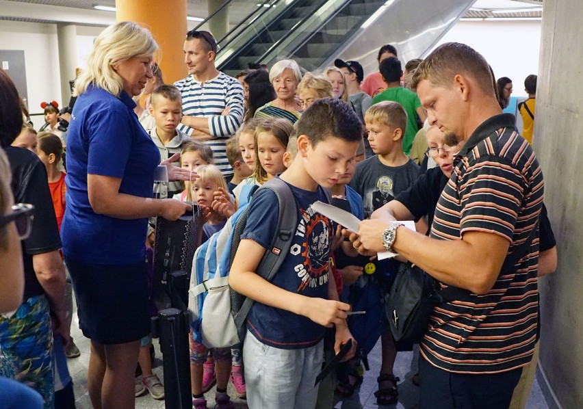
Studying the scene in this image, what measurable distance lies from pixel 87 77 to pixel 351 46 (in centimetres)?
798

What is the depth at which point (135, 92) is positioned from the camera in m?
2.36

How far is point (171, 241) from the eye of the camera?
2.51 m

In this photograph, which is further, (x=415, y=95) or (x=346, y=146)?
(x=415, y=95)

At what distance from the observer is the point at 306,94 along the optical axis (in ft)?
13.9

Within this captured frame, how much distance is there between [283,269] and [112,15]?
1778 cm

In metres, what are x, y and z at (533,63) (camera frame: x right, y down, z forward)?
(9.30, -5.41, 21.58)

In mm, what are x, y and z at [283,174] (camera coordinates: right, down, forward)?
(-29, -108, 2043)

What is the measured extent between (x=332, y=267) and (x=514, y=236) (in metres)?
0.90

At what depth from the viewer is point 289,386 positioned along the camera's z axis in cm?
199

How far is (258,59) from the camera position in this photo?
9.20m

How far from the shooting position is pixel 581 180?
8.55 ft

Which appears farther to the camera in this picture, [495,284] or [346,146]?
[346,146]

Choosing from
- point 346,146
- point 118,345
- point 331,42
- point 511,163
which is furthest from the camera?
point 331,42

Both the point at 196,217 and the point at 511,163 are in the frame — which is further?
the point at 196,217

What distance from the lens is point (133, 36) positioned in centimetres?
223

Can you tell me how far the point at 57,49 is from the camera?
17312 mm

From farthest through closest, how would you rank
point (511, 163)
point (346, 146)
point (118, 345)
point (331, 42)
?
point (331, 42) > point (118, 345) > point (346, 146) > point (511, 163)

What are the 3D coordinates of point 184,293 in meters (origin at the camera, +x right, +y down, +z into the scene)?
(-0.46, 0.38, 2.41)

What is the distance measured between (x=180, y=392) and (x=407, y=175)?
1765 millimetres

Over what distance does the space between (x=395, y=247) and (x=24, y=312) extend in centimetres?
127

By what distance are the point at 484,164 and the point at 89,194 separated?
4.75 feet

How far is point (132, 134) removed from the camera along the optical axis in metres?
2.22
